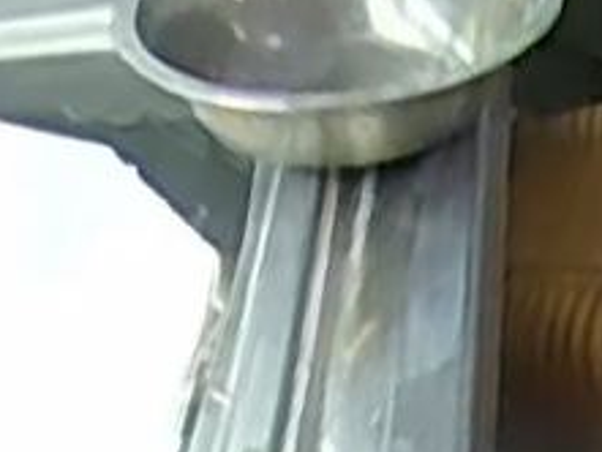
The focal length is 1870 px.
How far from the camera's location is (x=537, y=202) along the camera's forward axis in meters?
1.159

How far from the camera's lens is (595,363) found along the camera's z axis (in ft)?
3.334

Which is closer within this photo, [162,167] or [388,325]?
[388,325]

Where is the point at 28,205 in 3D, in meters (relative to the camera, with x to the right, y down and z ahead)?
(-0.107, -0.008, 0.745)

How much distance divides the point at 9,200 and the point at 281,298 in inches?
6.36

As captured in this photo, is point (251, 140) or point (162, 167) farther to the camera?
point (162, 167)

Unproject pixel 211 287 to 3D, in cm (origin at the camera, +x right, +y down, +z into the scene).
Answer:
(-3.5, 2.4, 73.0)

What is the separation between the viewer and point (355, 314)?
62.4 cm

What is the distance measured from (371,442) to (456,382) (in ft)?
0.107

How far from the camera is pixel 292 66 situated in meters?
0.754

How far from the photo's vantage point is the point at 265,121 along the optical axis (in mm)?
682

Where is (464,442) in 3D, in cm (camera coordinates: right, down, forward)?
(4.8, 6.3, 54.2)

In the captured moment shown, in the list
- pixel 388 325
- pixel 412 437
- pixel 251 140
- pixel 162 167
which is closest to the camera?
pixel 412 437

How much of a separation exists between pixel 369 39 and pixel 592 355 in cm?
31.9

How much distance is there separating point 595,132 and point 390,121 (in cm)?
57.1

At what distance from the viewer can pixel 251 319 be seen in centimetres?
62.3

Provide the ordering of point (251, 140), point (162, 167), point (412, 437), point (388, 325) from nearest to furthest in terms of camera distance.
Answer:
1. point (412, 437)
2. point (388, 325)
3. point (251, 140)
4. point (162, 167)

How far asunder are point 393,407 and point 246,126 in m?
0.165

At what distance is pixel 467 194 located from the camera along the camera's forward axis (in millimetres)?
654

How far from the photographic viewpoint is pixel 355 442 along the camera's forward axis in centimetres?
56.0

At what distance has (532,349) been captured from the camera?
1026mm

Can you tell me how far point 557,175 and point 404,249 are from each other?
52.4 cm
